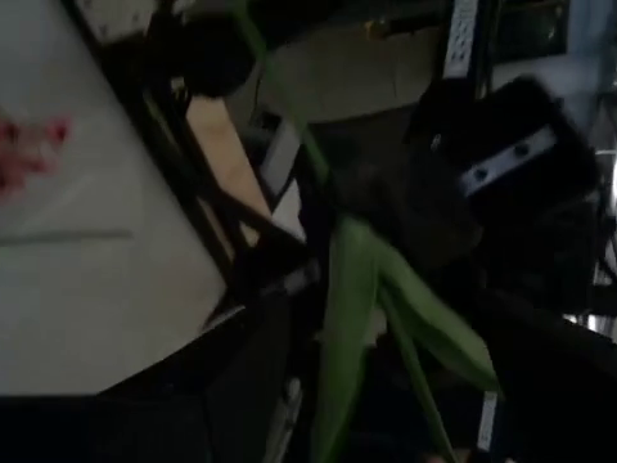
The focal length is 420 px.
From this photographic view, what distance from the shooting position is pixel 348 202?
0.163 m

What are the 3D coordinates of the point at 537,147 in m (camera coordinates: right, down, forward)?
(0.108, -0.040, 0.185)

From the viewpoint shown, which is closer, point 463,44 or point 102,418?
point 102,418

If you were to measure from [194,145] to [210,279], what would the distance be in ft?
0.671

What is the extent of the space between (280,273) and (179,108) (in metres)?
0.293

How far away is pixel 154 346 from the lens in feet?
1.865

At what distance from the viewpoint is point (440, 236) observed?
18.2 centimetres

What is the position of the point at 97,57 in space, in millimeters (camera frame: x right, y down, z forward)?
(-241, -200, 503)

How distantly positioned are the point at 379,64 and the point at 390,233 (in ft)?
10.513

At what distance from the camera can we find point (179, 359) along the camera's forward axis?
6.8 centimetres

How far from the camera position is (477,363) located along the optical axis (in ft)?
0.691

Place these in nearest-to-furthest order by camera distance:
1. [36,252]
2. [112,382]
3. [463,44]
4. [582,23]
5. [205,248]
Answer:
1. [463,44]
2. [36,252]
3. [112,382]
4. [205,248]
5. [582,23]

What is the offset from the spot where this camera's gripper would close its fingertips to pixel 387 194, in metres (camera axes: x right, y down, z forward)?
(0.013, -0.036, 0.072)

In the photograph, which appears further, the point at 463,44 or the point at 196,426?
the point at 463,44

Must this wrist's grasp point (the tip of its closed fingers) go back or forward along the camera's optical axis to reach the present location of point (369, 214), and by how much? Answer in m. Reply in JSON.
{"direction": "forward", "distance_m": 0.062}

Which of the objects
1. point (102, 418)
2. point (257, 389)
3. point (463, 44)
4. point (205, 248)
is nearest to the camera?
point (102, 418)

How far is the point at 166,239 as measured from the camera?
0.591 m

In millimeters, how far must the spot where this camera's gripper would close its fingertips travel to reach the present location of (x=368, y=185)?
78

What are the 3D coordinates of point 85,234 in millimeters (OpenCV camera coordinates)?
(-247, 4, 490)

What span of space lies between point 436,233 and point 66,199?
1.409 ft

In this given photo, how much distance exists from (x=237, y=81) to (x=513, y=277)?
36.1 cm

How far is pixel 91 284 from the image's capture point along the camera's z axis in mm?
494

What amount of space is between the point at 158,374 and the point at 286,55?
2.577 m

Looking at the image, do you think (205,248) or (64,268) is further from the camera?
(205,248)

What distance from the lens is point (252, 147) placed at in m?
1.146

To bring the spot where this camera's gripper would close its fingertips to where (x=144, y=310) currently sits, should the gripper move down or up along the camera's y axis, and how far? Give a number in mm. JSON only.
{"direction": "down", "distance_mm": 82}

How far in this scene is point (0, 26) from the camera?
41.9 cm
